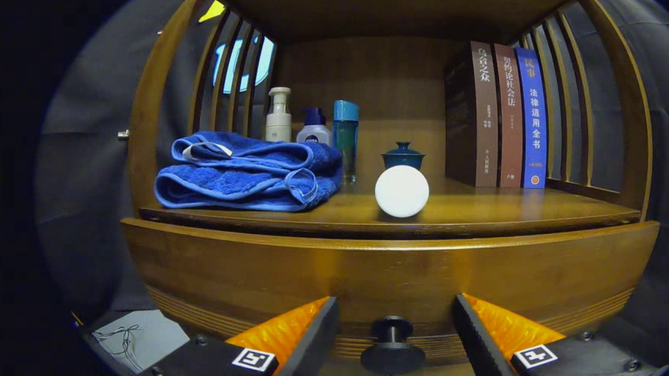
Q1. Roughly how far is the wooden cabinet at (389, 272) from the white ball at (402, 191) in the actual scene?
Options: 28 mm | 60 mm
A1. 60 mm

Q2. I need to know: is the white ball at (402, 191) nearer the camera than the wooden cabinet at (389, 272) is?
Options: No | Yes
A2. No

Q3. Please identify which of the spot at (493, 135) and the spot at (341, 288) is nearest the camera.
Options: the spot at (493, 135) | the spot at (341, 288)
A3. the spot at (341, 288)

Q4. Depth to the spot at (197, 300), please.
Options: 94 mm | 282 mm | 163 mm | 54 mm
A4. 163 mm

Q5. In terms of distance to the camera, which is greater: the spot at (366, 46) or the spot at (527, 277)?
Options: the spot at (527, 277) | the spot at (366, 46)
A5. the spot at (366, 46)

Q6. distance from the spot at (527, 277) to the spot at (553, 182)?
Options: 569 mm | 270 mm | 392 mm | 826 mm
A6. 270 mm

